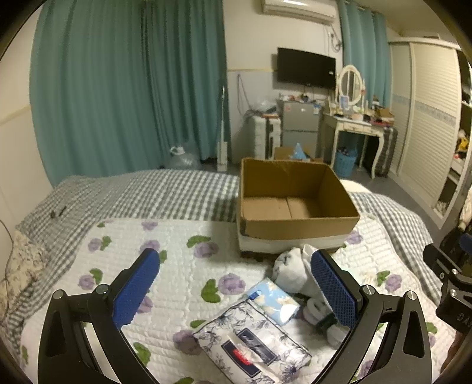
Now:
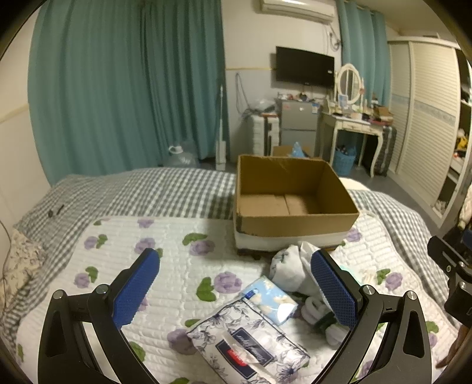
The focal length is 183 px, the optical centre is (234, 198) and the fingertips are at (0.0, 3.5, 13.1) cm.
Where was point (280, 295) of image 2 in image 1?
[282, 296]
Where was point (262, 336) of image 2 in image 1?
[266, 336]
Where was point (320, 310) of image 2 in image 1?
[321, 311]
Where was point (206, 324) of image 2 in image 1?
[212, 325]
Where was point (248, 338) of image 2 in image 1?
[252, 338]
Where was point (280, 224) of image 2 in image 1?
[282, 227]
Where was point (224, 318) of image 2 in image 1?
[230, 319]
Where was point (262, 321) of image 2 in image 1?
[266, 322]
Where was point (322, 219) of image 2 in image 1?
[323, 222]
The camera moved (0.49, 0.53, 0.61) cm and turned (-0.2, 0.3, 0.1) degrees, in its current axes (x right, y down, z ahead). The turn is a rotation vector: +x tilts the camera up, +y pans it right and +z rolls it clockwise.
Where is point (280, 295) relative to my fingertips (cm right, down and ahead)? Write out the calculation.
Match in image 1: (282, 296)
Lens distortion: too large to triangulate
Depth ≈ 23.2 cm
Right of the camera ≈ 6.7 cm
Down from the camera ≈ 14.1 cm
From the fingertips = (right, down, depth) - fingertips = (6.7, 14.1, 23.2) - (0.0, 3.5, 13.1) = (6.7, 10.6, 10.1) cm
Is that point where the fingertips would close? no
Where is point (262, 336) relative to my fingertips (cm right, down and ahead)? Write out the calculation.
Match in image 1: (266, 336)
Lens distortion: too large to triangulate
Depth ≈ 14.3 cm
Right of the camera ≈ 2.9 cm
Down from the camera ≈ 13.8 cm
From the fingertips = (right, down, depth) - fingertips = (2.9, 13.8, 14.3) - (0.0, 3.5, 13.1) = (2.9, 10.3, 1.2) cm
Is that point where the fingertips would close? no
